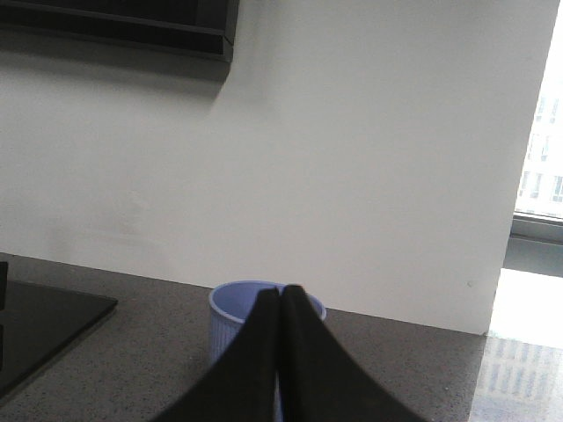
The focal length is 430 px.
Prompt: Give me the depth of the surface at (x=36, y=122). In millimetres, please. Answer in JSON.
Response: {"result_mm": 599}

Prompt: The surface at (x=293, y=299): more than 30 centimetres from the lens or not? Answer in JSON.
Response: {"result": false}

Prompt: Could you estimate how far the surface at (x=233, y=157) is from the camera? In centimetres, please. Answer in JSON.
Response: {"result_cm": 59.0}

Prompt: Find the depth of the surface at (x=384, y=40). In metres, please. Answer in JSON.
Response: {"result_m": 0.538}

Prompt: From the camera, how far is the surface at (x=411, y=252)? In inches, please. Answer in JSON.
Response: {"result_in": 22.6}

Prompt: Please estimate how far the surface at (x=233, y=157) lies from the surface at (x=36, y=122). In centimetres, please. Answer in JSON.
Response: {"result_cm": 27.6}

